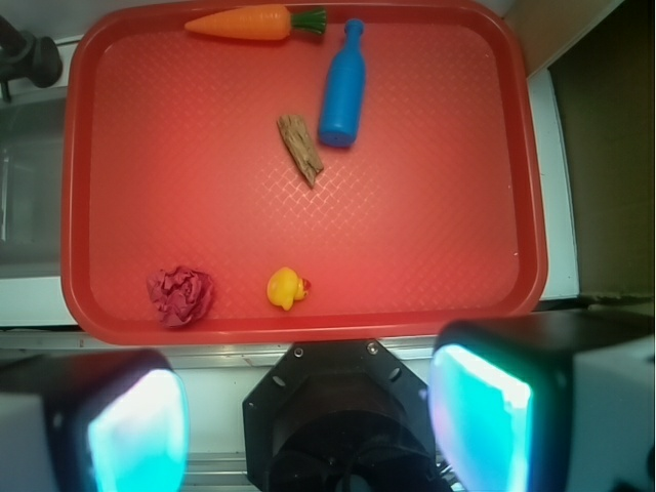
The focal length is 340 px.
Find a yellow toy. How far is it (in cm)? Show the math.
Pixel: (286, 288)
Endpoints: (273, 305), (298, 274)
Size in the image = √((298 − 273)² + (305 − 274)²) = 40 px
Physical size ≈ 2.9 cm
Distance = focal length × physical size / size in the image = 340 × 2.9 / 40 = 24.6 cm
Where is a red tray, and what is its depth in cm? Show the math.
Pixel: (431, 205)
Endpoints: (63, 175), (537, 164)
Size in the image = √((537 − 63)² + (175 − 164)²) = 474 px
Physical size ≈ 38.0 cm
Distance = focal length × physical size / size in the image = 340 × 38.0 / 474 = 27.3 cm
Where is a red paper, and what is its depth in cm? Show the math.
Pixel: (180, 296)
Endpoints: (153, 305), (213, 282)
Size in the image = √((213 − 153)² + (305 − 282)²) = 64 px
Physical size ≈ 4.5 cm
Distance = focal length × physical size / size in the image = 340 × 4.5 / 64 = 23.9 cm
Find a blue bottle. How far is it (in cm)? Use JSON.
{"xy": [344, 87], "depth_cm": 25.5}
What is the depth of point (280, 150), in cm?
27.5
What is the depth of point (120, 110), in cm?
27.5
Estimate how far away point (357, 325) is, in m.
0.252
